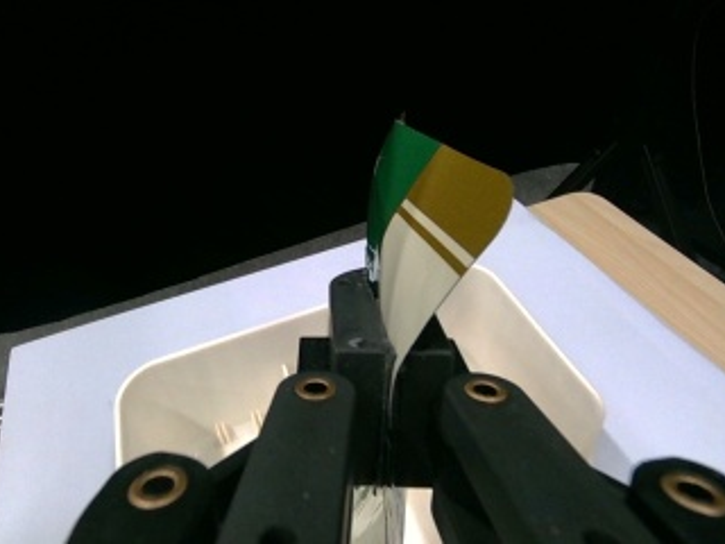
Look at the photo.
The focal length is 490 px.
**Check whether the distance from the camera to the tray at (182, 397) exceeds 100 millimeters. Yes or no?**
yes

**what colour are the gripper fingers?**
The gripper fingers are black.

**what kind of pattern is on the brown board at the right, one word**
Woodgrain

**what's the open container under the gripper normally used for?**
Holding loose items

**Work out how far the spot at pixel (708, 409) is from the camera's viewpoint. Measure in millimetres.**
346 millimeters

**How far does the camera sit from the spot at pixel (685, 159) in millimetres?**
1250 millimeters

